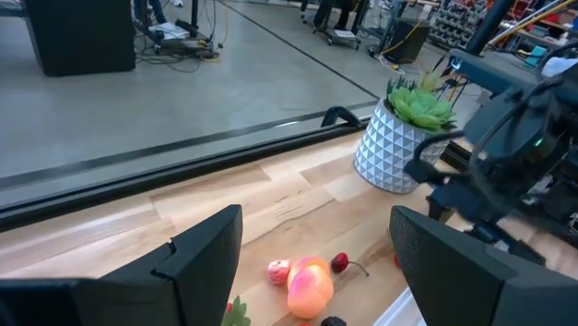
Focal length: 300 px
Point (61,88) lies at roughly 215 cm from the camera.
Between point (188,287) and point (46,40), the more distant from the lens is point (46,40).
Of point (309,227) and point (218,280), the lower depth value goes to point (218,280).
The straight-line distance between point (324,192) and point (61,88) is 244 cm.
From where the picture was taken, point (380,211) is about 50 cm away.
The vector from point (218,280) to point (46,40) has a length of 270 cm.
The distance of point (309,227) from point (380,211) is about 14 cm.
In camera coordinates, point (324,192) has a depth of 50 cm.
